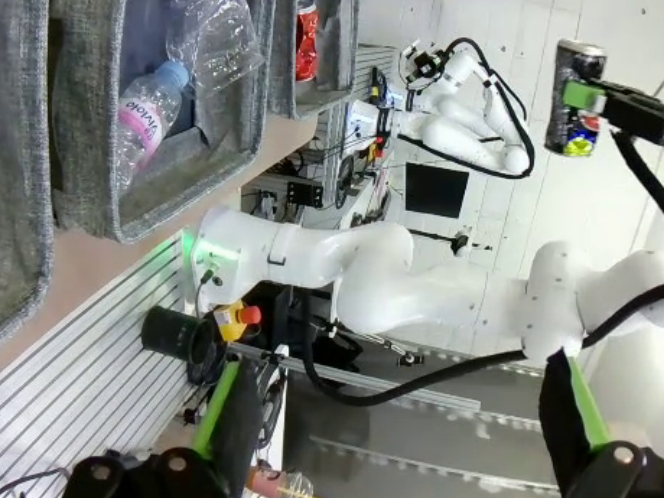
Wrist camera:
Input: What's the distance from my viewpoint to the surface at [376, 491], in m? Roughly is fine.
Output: Approx. 3.00 m.
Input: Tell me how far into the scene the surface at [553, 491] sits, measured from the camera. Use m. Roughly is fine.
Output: Approx. 3.04 m.
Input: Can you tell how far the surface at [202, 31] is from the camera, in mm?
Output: Approx. 506 mm.
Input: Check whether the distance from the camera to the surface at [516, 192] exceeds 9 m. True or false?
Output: False.
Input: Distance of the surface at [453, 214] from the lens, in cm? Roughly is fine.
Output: Approx. 313 cm.
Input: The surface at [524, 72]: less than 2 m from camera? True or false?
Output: False.
